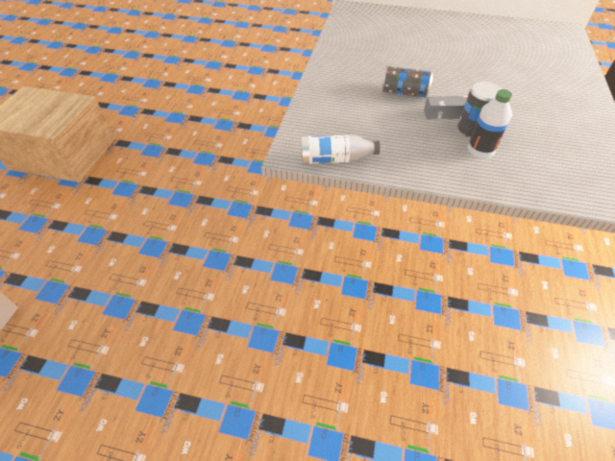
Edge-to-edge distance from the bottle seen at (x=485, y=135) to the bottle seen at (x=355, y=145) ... 0.217 meters
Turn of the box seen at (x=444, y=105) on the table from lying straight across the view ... 1 deg
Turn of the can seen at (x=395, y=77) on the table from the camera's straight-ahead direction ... 76 deg
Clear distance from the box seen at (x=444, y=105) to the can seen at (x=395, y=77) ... 0.031 meters
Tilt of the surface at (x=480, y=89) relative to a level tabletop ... 1 deg
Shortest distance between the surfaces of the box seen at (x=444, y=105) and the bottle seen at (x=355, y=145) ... 0.191 meters
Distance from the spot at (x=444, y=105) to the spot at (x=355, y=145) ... 0.286 meters
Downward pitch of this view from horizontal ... 51 deg
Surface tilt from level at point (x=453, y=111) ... 90 deg
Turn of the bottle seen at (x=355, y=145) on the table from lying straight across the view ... 3 deg
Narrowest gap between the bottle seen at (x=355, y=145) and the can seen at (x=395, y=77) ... 0.231 meters
